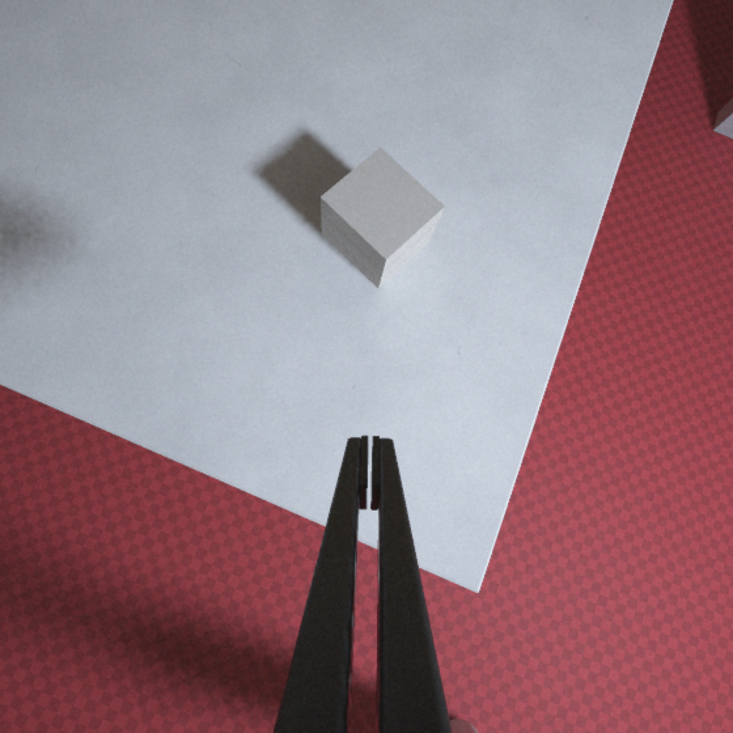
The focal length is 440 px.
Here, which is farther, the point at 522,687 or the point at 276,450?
the point at 522,687

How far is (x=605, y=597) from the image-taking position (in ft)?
2.999

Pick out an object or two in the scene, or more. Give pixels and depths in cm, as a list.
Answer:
- block (378, 216): 28.2 cm

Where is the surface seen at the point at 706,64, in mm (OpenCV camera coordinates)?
(949, -843, 1239)

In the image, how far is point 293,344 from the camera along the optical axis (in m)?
0.309

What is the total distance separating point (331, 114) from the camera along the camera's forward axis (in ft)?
1.152

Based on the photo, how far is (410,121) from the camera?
14.00 inches

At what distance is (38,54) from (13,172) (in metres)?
0.103

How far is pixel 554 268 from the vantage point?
13.29 inches

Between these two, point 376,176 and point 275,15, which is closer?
point 376,176

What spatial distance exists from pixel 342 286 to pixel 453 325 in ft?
0.281

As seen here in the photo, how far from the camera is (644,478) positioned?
974mm

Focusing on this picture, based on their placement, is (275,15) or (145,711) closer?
(275,15)

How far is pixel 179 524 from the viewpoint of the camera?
0.880 metres

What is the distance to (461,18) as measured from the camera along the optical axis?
0.382 metres

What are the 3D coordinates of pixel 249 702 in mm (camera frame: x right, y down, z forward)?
(-218, 624, 824)

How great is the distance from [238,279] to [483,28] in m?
0.306

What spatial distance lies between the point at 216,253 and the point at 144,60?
174mm
